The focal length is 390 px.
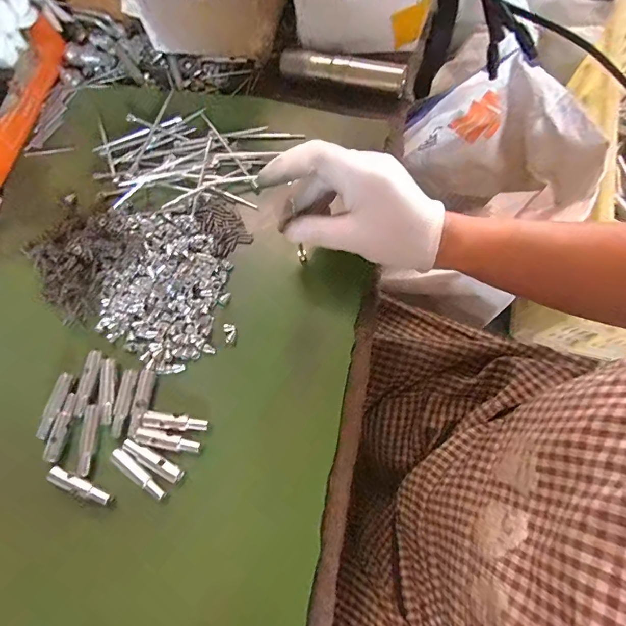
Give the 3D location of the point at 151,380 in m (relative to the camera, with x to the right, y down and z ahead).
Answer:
(-0.130, 0.054, 0.310)

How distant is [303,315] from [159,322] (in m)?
0.120

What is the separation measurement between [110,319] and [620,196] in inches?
30.68

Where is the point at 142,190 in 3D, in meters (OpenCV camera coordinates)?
(-0.162, -0.116, 0.366)

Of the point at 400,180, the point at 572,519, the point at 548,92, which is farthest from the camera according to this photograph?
the point at 548,92

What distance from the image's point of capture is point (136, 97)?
1.294ft

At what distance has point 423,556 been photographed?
0.354 meters

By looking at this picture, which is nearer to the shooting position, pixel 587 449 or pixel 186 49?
pixel 587 449

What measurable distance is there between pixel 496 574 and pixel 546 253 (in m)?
0.225

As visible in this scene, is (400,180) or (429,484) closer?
(400,180)

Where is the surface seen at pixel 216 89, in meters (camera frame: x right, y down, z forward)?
(-0.099, -0.230, 0.398)

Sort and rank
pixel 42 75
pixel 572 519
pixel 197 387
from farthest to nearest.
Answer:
1. pixel 42 75
2. pixel 197 387
3. pixel 572 519

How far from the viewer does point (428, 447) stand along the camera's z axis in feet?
1.387

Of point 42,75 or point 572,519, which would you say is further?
point 42,75

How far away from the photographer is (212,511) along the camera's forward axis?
0.292m

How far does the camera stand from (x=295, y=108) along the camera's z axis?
0.380 meters

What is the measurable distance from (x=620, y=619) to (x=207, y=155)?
41.2 centimetres

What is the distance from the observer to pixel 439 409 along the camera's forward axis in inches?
16.03

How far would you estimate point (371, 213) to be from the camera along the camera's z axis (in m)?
0.267

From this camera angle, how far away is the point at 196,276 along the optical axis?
12.99 inches

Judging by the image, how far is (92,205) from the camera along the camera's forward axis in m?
0.358

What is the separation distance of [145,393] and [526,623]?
285 millimetres

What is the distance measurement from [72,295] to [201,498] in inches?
7.91
